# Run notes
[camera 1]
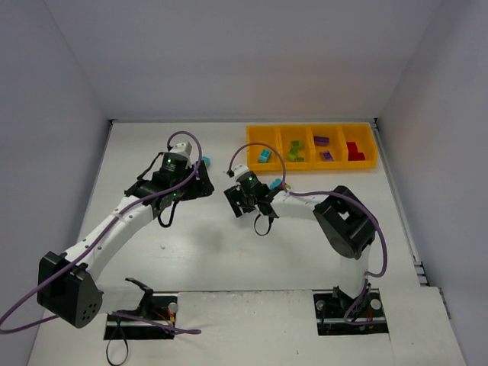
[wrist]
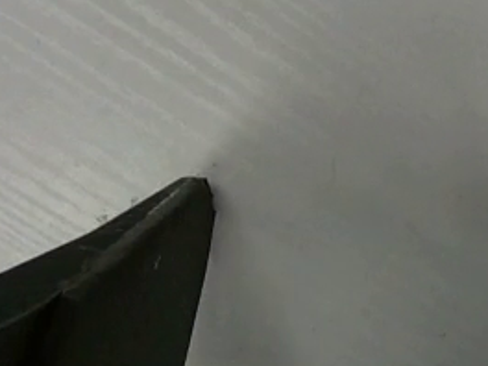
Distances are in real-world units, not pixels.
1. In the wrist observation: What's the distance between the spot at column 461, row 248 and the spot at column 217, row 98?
6.0 cm
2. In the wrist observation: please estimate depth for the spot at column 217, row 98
15.3 cm
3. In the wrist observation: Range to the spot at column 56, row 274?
10.2 cm
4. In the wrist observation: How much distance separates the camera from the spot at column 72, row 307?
9.4 cm
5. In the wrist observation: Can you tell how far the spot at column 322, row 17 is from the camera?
14.5 cm
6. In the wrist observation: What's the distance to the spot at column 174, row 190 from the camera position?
14.4 cm
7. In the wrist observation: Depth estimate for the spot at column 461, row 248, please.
15.1 cm
